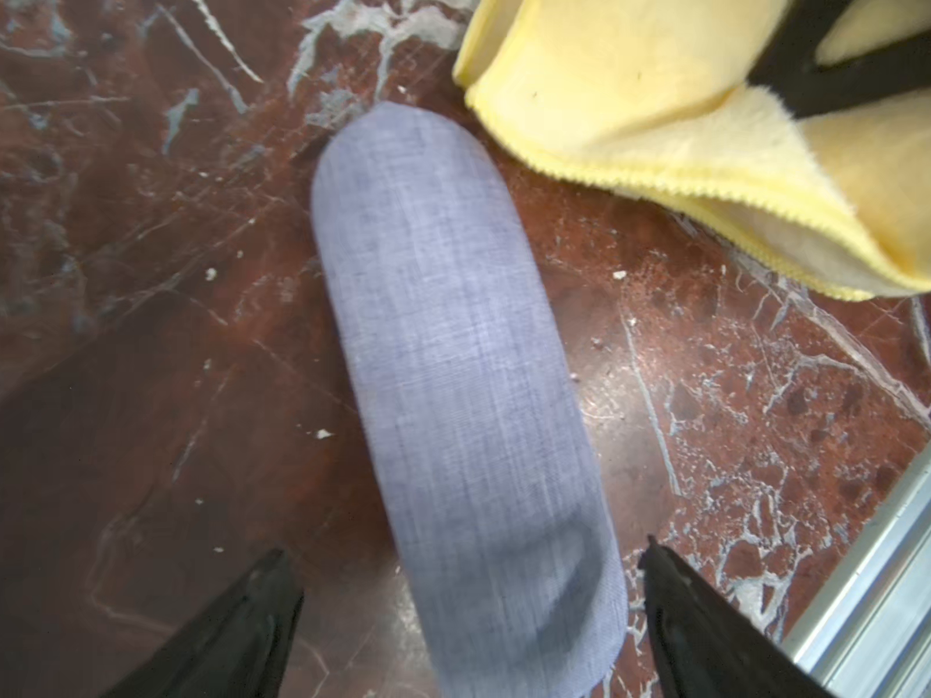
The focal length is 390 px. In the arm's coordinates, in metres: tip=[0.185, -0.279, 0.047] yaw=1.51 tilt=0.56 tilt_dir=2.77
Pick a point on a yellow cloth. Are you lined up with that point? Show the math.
Yellow cloth: at (874, 199)
Spot straight below the gripper: (468, 569)
Gap right in the picture: about 0.096 m
Gap up in the picture: about 0.084 m
Picture right, in the arm's axes = (cos(yaw), sin(yaw)) = (cos(1.51), sin(1.51)) = (0.061, 0.998)
Picture up, in the arm's axes = (-sin(yaw), cos(yaw)) = (-0.998, 0.061)
Move = gap right * picture right + gap up * picture up = 0.096 * (0.061, 0.998) + 0.084 * (-0.998, 0.061) = (-0.078, 0.101) m
New position = tip + move = (0.185, -0.279) + (-0.078, 0.101) = (0.107, -0.178) m
Length of the move = sqrt((-0.078)^2 + 0.101^2) = 0.128 m
Lined up (within 0.02 m)? 0.128 >= 0.02, so no
